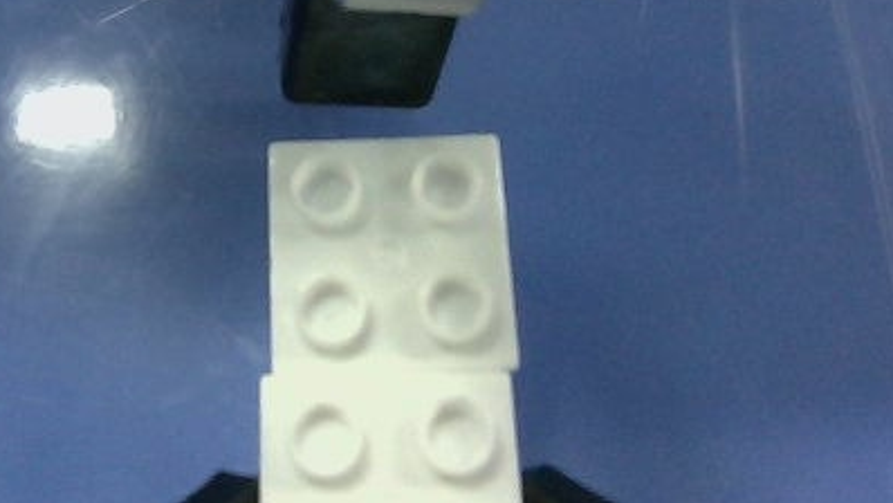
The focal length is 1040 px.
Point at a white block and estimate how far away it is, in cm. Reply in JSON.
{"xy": [387, 225], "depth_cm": 13.7}
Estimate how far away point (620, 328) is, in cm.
15.3
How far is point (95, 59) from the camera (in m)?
0.17
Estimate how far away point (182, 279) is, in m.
0.16
